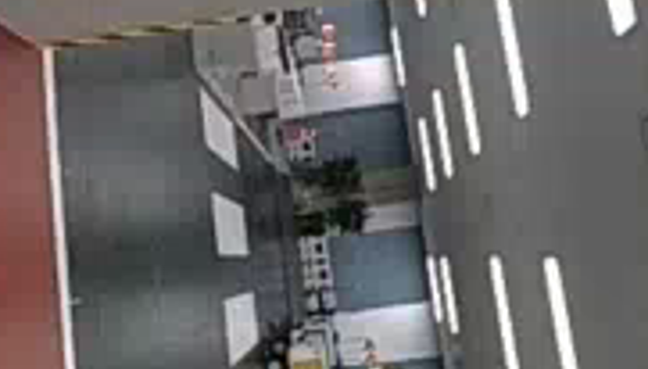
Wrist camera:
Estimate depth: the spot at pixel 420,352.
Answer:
1279.4 centimeters.
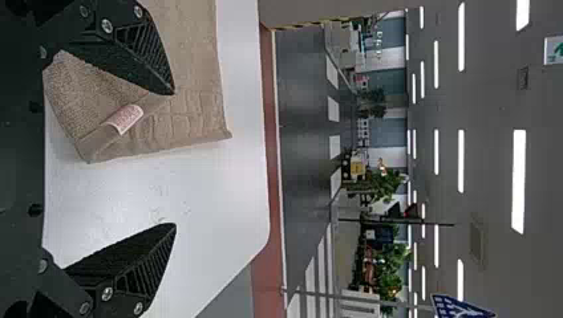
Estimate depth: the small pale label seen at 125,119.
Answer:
25.4 centimeters.
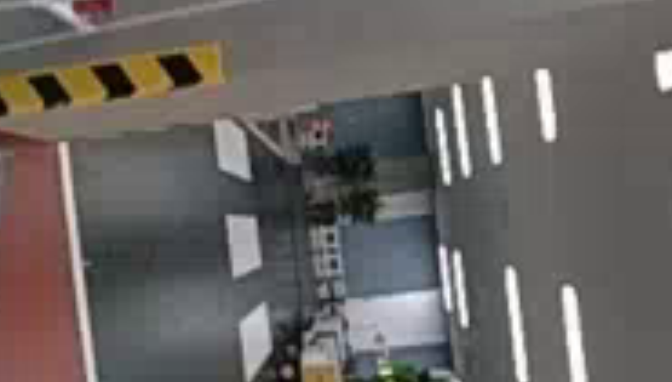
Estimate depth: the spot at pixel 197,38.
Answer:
211.2 centimeters.
